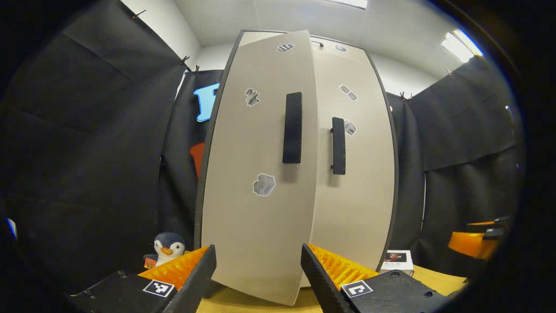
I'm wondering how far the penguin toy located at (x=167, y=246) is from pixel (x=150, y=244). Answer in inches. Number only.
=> 17.6
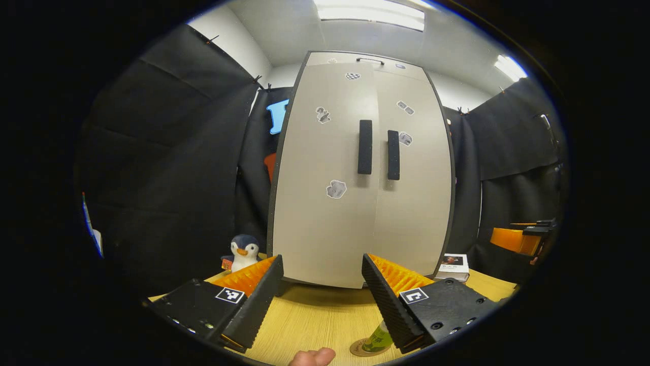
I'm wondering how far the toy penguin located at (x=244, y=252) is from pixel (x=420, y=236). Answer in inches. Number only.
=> 22.1
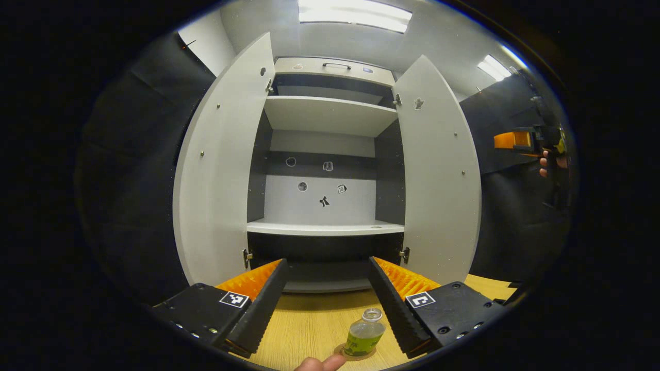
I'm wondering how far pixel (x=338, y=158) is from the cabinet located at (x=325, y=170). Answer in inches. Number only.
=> 3.2
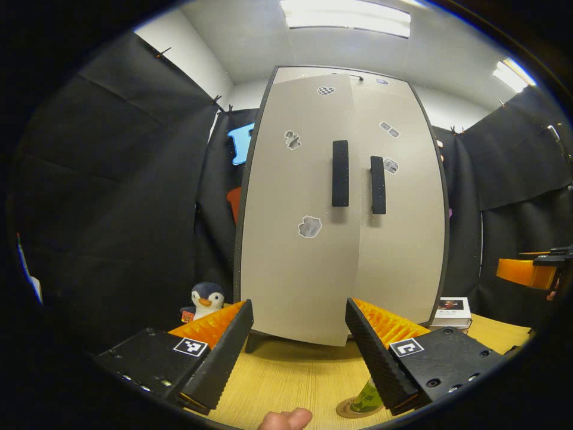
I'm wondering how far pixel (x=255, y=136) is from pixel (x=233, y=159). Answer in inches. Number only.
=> 25.3
